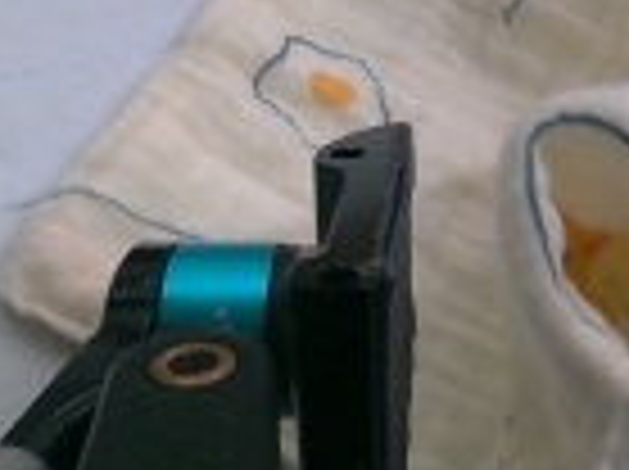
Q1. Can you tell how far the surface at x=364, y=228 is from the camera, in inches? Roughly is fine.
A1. 3 inches, roughly.

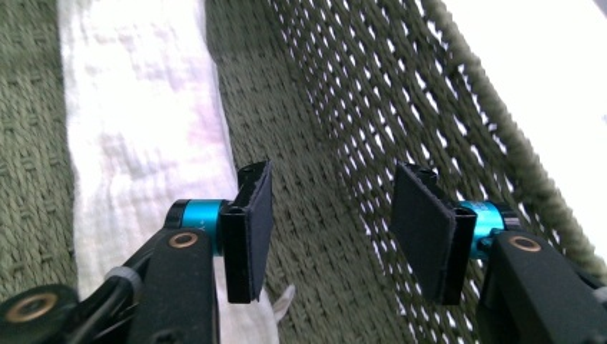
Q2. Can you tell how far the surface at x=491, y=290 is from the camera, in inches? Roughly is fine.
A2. 3 inches, roughly.

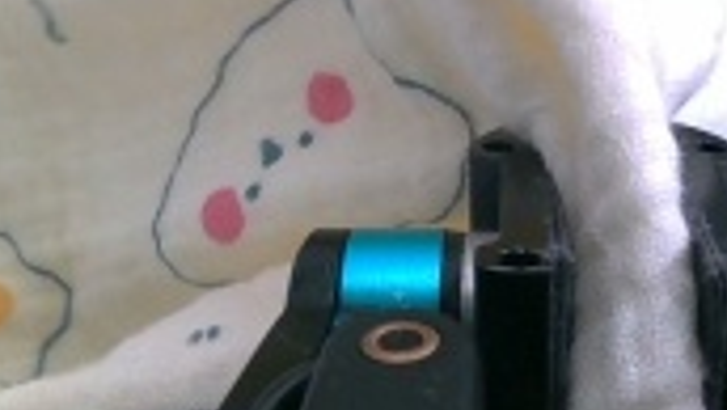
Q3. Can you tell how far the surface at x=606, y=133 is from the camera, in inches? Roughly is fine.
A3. 3 inches, roughly.

